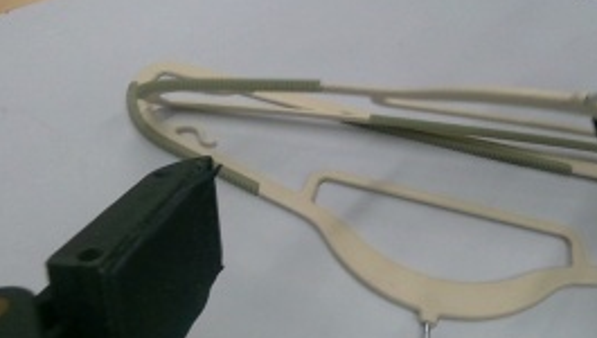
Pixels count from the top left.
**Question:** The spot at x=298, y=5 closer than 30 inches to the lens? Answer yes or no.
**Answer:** yes

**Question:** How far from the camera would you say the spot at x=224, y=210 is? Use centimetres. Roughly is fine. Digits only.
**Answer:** 27

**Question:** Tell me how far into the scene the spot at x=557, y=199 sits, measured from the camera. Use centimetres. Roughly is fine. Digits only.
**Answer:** 27

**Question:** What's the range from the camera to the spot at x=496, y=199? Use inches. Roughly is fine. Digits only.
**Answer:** 11

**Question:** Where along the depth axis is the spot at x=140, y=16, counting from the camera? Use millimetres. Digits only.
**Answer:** 381

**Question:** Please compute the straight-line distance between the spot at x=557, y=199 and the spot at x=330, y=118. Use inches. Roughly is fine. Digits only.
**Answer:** 6

